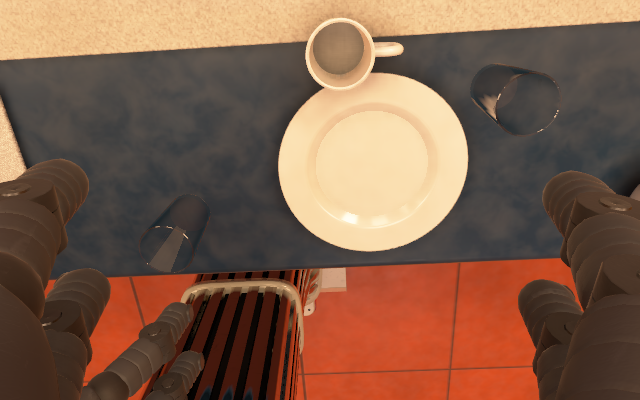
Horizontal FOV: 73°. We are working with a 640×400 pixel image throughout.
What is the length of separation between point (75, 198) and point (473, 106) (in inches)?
21.75

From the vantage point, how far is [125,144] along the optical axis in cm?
61.1

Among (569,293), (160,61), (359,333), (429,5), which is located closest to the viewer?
(569,293)

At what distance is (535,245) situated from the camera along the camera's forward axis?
0.670 metres

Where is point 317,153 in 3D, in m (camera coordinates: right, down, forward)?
(-0.003, -0.065, 0.607)

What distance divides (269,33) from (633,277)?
53.1 cm

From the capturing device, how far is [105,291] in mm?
138

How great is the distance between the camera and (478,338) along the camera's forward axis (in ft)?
5.606

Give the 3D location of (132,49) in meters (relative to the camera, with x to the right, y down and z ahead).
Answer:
(-0.237, -0.190, 0.552)

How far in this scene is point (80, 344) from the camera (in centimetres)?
11.4

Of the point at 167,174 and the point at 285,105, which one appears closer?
the point at 285,105

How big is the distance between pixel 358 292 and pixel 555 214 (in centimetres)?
154.8

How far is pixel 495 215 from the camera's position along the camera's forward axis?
650 millimetres

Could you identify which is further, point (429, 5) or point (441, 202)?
point (441, 202)

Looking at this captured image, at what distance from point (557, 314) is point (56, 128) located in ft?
2.157

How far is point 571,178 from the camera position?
11.9cm

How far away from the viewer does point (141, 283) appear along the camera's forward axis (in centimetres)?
161.9

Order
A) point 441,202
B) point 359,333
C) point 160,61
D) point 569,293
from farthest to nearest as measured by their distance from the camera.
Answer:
point 359,333 > point 441,202 > point 160,61 > point 569,293

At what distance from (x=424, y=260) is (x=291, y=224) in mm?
217

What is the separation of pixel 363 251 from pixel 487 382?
1.454 m

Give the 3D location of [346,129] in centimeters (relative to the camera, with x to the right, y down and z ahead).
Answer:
(3.6, -9.6, 59.3)

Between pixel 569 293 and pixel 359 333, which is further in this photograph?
pixel 359 333

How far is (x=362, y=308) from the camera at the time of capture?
165.5 centimetres
